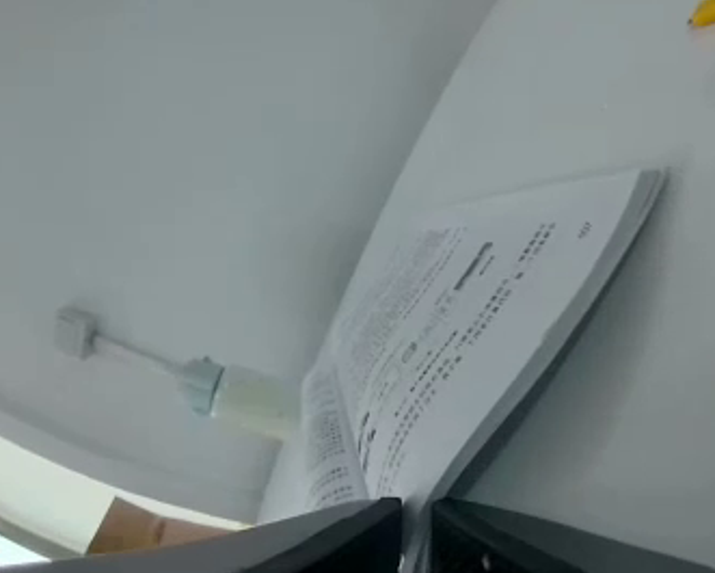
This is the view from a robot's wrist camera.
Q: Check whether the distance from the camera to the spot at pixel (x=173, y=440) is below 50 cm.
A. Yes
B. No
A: B.
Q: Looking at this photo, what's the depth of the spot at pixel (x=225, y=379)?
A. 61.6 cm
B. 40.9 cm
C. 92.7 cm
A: B.
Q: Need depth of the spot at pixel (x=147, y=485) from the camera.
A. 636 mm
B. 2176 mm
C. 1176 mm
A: A.
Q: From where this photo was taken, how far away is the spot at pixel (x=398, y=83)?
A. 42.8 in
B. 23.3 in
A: B.
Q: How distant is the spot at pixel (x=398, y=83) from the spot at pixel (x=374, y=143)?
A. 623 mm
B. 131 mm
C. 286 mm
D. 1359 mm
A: B.
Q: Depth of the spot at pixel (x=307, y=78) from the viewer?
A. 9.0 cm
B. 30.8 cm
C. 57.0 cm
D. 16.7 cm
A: C.
